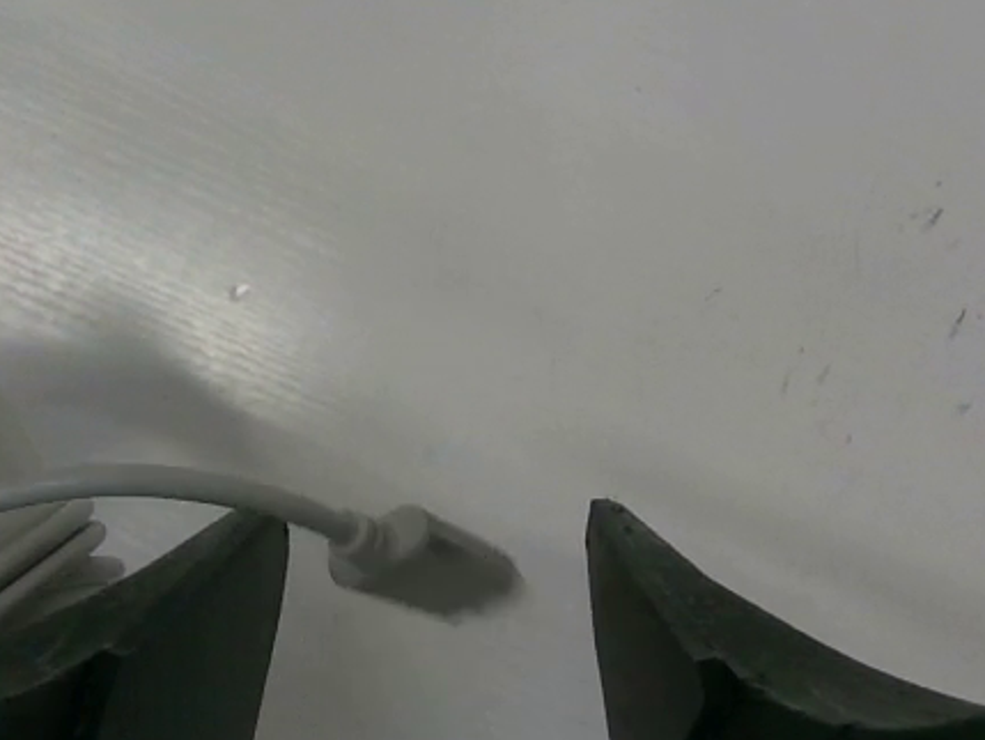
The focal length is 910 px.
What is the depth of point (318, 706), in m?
0.283
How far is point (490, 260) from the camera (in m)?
0.292
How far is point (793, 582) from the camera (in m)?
0.299
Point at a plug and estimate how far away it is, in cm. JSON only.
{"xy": [409, 555], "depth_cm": 28.7}
